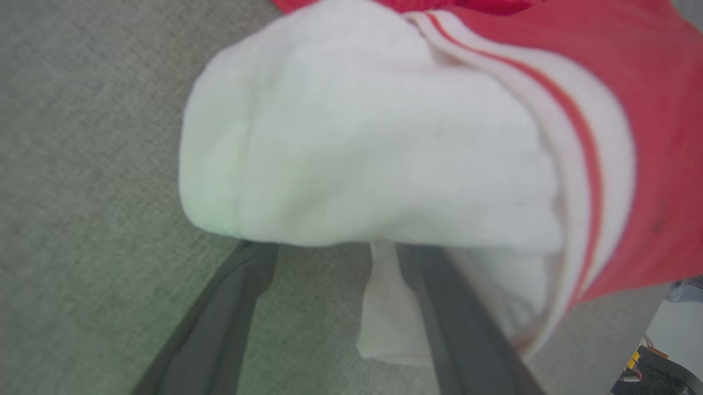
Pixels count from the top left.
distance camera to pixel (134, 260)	8.0 cm
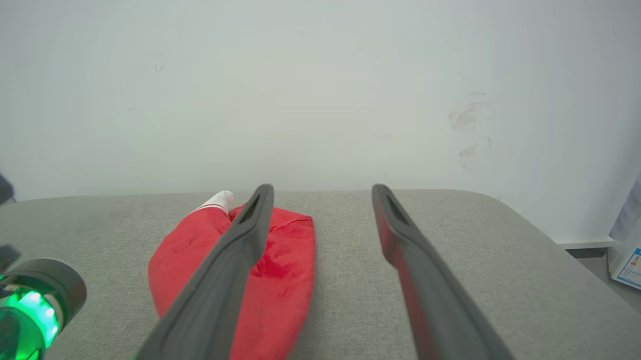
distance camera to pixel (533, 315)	23.0 cm
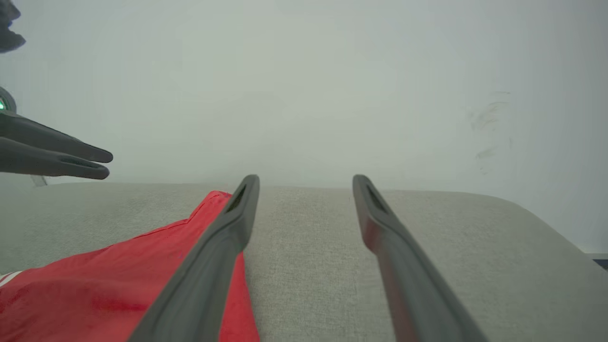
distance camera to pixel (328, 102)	55.9 cm
